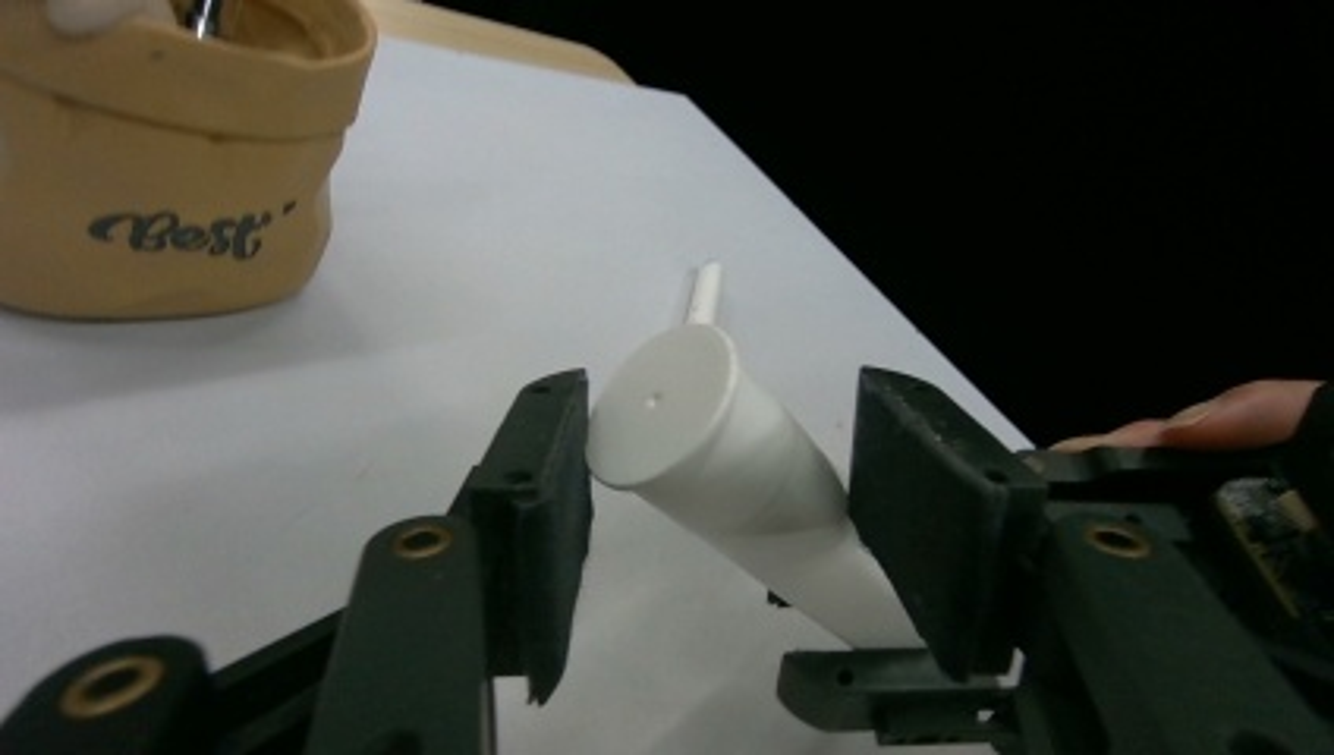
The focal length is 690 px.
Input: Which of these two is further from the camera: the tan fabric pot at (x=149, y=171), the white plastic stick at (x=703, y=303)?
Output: the white plastic stick
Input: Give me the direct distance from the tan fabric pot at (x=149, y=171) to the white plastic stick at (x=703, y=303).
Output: about 20.0 cm
